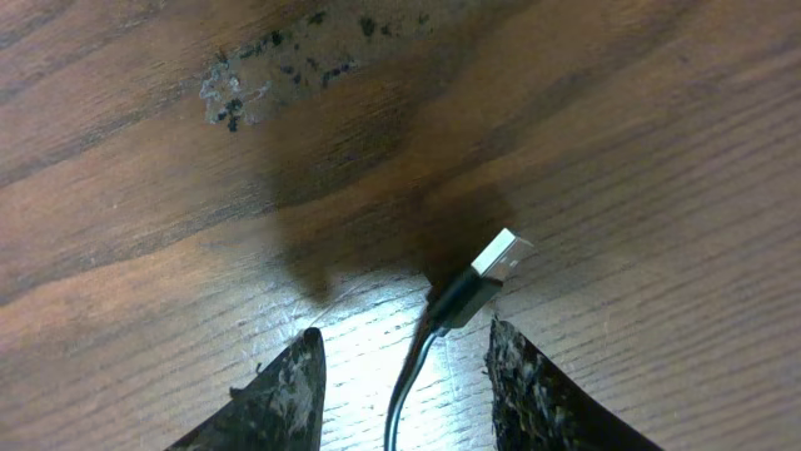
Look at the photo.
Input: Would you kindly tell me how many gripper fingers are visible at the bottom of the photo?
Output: There are two gripper fingers visible.
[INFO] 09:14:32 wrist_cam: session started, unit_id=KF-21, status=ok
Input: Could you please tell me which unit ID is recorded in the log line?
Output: KF-21
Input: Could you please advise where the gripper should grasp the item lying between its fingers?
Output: By the black plug housing
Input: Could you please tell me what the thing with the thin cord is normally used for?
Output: It is normally used to connect electronic devices for charging or transferring data.
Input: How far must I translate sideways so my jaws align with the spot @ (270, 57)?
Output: 1.2 inches to the left
